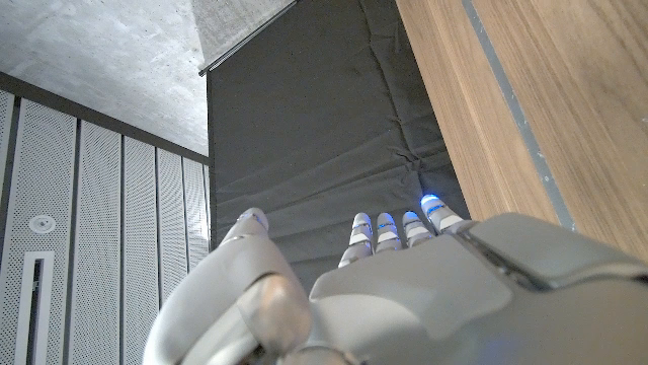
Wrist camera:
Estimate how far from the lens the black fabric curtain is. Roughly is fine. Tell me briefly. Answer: From where the picture was taken, the black fabric curtain is about 76 cm away.
